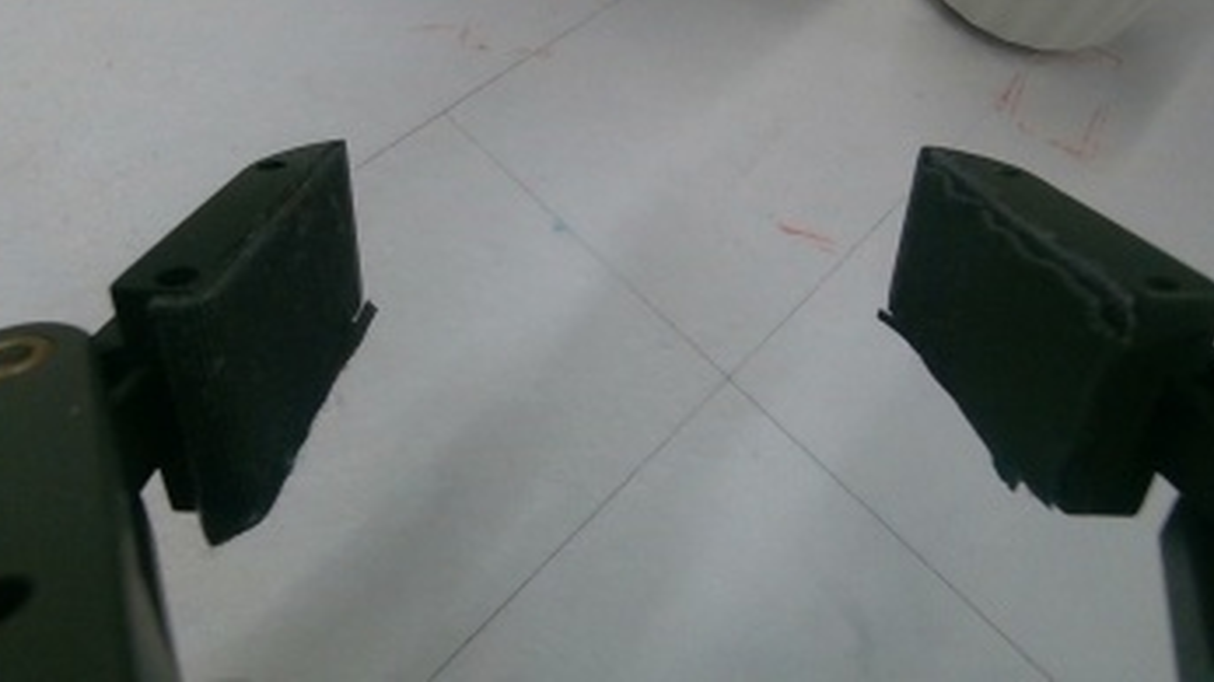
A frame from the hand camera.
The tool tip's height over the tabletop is 5.5 centimeters.
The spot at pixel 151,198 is 0.0 centimeters above the tabletop.
